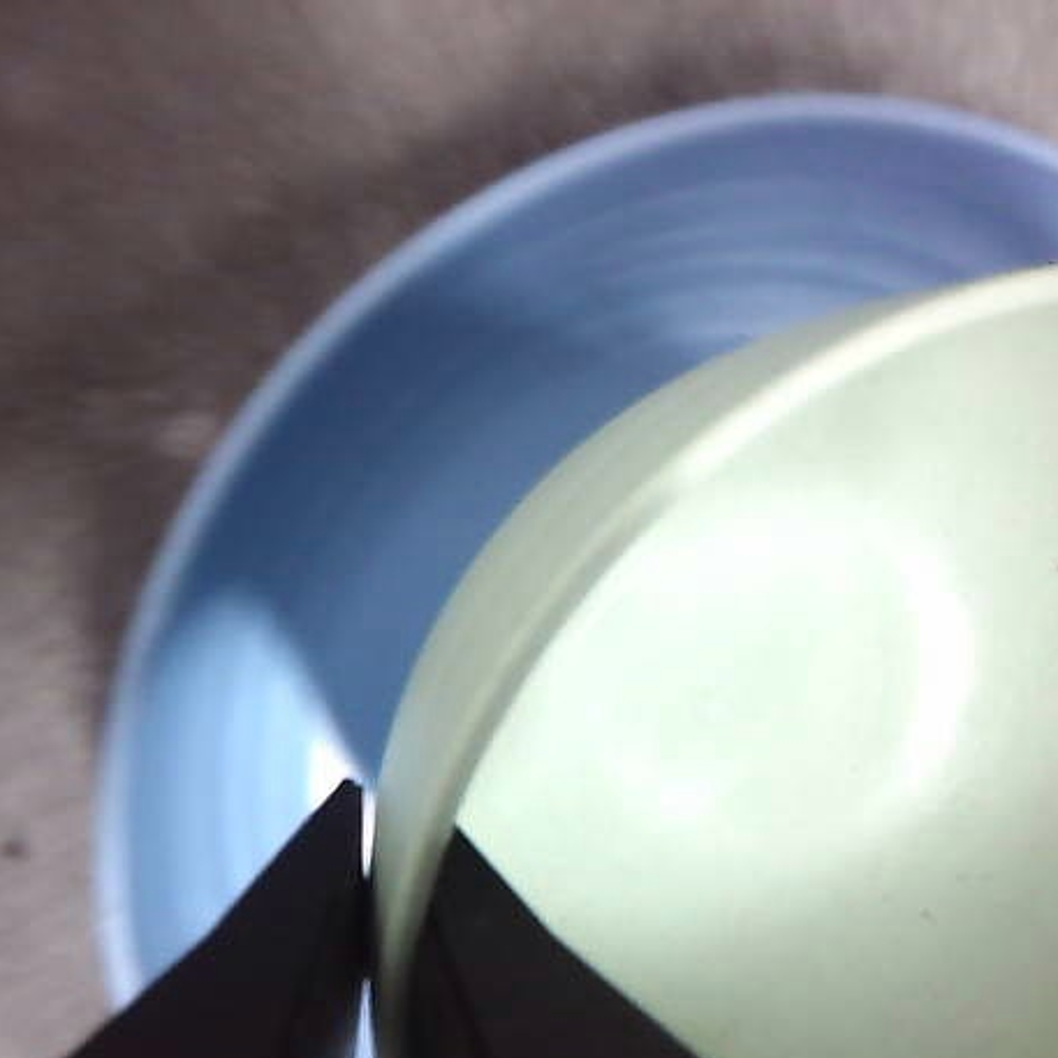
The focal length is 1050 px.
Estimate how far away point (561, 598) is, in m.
0.087
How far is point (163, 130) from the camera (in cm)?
15.1
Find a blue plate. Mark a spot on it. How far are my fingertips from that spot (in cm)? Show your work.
Where the fingertips would meet: pixel (389, 809), depth ~ 12.3 cm
Blue plate: pixel (691, 232), depth ~ 15.2 cm
Forward = object depth - fingertip depth = 15.2 - 12.3 = 2.9 cm
Right of the fingertips ~ 4.4 cm
Down from the fingertips ~ -7.6 cm
Total distance = sqrt(forward**2 + right**2 + down**2) = sqrt(2.9**2 + 4.4**2 + (-7.6)**2) = 9.2 cm
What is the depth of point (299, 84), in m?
0.153
